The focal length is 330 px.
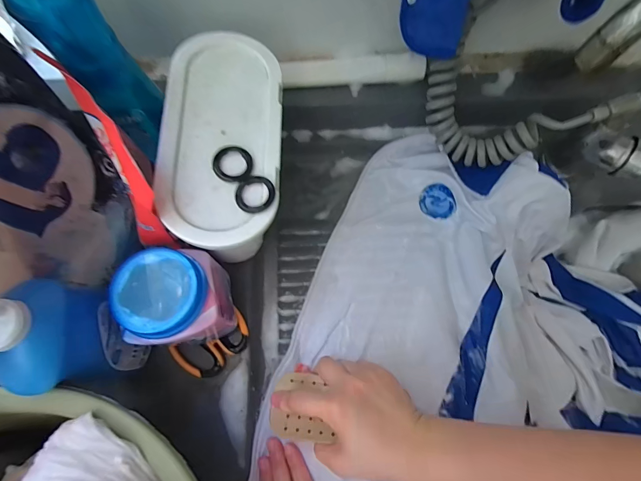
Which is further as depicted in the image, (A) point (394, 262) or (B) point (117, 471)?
(A) point (394, 262)

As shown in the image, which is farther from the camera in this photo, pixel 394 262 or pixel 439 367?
pixel 394 262

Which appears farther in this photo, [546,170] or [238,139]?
[546,170]

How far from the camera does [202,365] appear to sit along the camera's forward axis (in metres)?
0.377

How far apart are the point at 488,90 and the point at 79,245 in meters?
0.512

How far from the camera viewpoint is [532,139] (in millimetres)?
373

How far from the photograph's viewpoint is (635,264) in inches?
24.93

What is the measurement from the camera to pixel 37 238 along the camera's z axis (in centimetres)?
30.6

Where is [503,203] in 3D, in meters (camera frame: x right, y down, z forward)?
(0.231, -0.047, 0.422)

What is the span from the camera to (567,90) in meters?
0.437

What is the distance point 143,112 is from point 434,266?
376mm

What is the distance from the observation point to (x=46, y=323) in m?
0.236

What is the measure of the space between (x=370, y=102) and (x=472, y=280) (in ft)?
0.888

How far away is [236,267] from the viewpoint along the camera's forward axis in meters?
0.412

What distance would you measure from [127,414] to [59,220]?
189mm

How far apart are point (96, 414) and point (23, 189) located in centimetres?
20.0

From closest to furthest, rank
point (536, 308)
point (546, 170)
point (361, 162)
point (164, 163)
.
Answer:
point (164, 163) < point (546, 170) < point (361, 162) < point (536, 308)

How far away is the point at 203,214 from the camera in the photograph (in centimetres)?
28.0

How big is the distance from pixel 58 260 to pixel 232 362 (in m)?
0.206

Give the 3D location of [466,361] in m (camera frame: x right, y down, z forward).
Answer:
(0.181, 0.149, 0.413)

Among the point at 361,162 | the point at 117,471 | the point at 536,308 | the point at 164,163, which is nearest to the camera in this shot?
the point at 117,471

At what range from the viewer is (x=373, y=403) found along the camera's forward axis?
0.307 metres

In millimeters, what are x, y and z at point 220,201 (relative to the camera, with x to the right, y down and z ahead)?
(-86, -33, 285)
